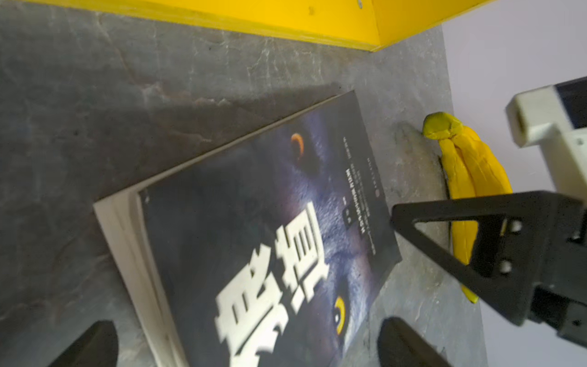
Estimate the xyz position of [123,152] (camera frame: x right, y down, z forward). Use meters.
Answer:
(-0.074, -0.012, 0.123)

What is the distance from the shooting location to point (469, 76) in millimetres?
595

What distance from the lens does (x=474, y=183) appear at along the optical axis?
0.451 m

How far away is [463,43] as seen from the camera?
1.945ft

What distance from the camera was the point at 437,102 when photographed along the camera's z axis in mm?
490

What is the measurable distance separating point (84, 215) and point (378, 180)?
0.743ft

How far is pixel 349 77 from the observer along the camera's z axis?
289mm

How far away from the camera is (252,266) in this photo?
146 mm

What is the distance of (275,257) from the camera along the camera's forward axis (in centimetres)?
16.2

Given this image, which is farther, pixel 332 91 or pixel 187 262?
pixel 332 91

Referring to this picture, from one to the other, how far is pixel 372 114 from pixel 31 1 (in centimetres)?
27.8

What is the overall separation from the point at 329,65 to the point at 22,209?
23.5 centimetres

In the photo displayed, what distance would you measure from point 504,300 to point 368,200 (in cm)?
9.9

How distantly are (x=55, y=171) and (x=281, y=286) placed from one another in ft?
0.384

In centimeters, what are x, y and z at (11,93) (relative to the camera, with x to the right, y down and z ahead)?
(-10.0, -3.0, 9.2)

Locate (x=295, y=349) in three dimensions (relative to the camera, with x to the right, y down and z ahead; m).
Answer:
(-0.001, 0.082, 0.172)

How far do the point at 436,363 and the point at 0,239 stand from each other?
13.2cm

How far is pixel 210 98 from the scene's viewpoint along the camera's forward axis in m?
0.162

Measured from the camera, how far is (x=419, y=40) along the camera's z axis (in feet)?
1.510

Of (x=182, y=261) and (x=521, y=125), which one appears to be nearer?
(x=182, y=261)

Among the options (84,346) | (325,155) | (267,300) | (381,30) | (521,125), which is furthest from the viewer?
(381,30)

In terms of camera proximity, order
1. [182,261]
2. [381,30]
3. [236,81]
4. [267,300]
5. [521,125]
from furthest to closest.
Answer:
1. [381,30]
2. [521,125]
3. [236,81]
4. [267,300]
5. [182,261]
